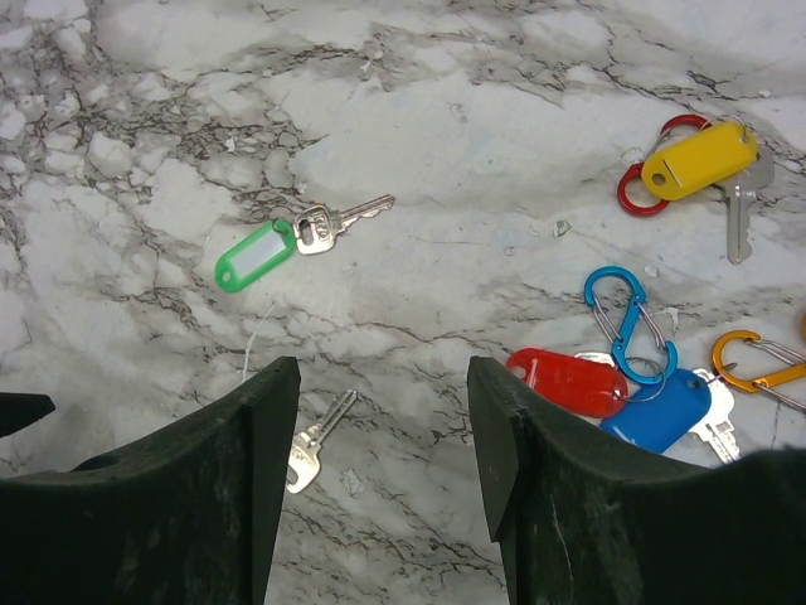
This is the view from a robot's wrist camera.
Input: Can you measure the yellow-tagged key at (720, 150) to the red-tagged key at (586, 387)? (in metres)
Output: 0.112
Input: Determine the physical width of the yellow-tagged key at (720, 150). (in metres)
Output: 0.021
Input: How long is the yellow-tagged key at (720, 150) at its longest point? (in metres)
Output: 0.049
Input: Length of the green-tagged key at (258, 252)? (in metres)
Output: 0.049
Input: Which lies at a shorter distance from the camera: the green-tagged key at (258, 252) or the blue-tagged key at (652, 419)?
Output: blue-tagged key
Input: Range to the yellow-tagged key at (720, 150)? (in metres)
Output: 0.201
